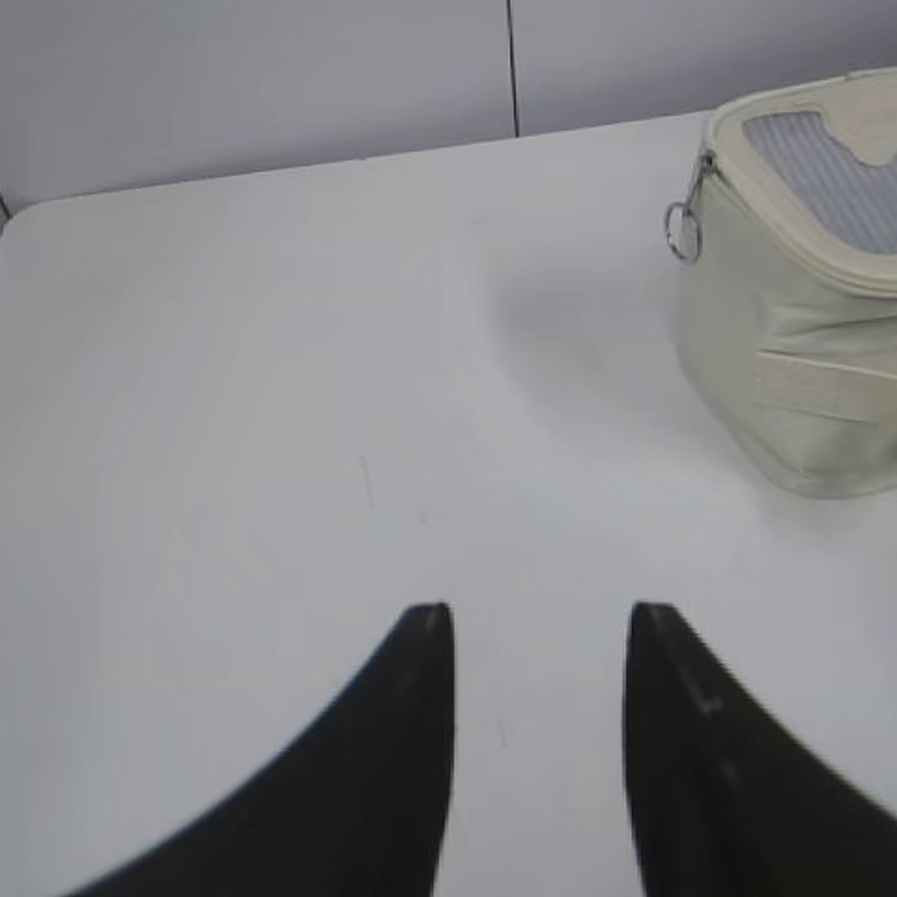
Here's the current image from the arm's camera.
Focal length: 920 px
Input: How far ahead of your fingertips is the bag located at (x=853, y=385), counting only the way the gripper faces? No need to be exact. Reply in plain English.
Output: 266 mm along the approach axis.
Input: Left or right: which way must the jaws travel to line up with the bag located at (x=853, y=385)? Reply in plain English.
Output: The bag located at (x=853, y=385)? right.
